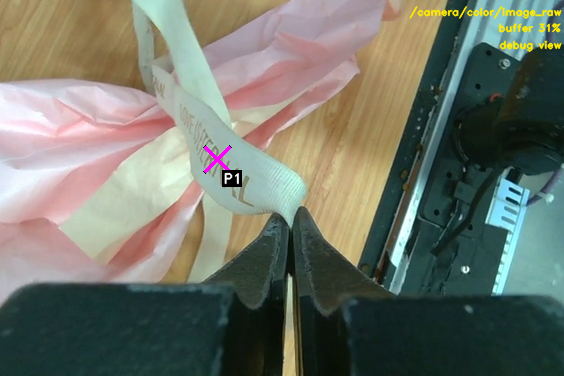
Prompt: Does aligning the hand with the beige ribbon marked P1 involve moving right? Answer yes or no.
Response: No.

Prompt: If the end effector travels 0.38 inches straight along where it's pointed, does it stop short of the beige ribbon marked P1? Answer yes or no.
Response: Yes.

